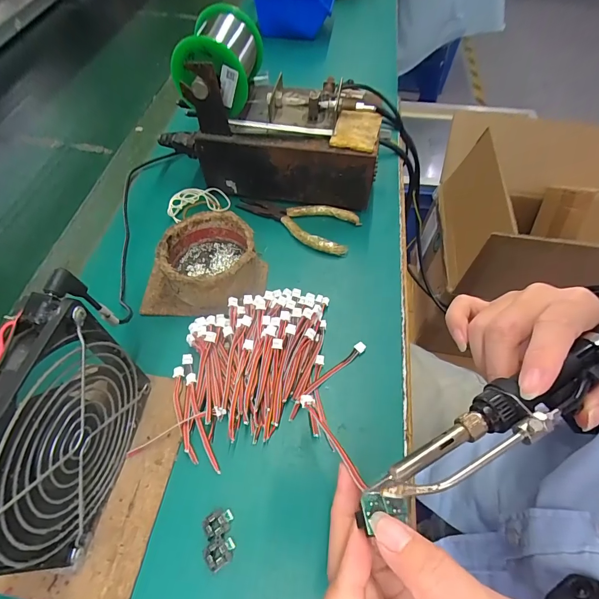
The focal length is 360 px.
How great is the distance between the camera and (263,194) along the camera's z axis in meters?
0.394

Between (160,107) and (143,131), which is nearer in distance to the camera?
(143,131)

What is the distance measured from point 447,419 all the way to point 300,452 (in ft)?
0.921

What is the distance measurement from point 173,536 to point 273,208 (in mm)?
300

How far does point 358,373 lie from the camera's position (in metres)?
0.290

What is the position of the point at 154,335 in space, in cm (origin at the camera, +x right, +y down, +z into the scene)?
(-12.3, 3.1, 30.4)

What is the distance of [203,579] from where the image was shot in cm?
20.9

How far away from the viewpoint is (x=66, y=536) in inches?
7.69

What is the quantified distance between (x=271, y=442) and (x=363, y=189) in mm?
257

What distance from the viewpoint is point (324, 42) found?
0.680 m

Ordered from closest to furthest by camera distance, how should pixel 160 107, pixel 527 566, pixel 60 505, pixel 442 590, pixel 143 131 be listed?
pixel 442 590 < pixel 60 505 < pixel 527 566 < pixel 143 131 < pixel 160 107

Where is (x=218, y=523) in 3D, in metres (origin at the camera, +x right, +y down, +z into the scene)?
(-0.052, 0.144, 0.225)

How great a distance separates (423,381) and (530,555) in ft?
0.876

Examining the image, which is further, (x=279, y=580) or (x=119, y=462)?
(x=119, y=462)

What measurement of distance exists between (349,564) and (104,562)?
0.549 ft

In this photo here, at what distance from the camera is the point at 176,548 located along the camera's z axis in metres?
0.218

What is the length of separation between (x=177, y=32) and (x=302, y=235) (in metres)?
0.613

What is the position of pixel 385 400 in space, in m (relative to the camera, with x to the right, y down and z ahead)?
(0.067, 0.080, 0.280)

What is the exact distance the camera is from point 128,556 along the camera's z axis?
217mm

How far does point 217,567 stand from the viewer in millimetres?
211

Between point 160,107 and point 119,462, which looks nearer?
point 119,462

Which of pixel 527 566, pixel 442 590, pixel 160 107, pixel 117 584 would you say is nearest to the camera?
pixel 442 590

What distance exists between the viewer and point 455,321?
229mm
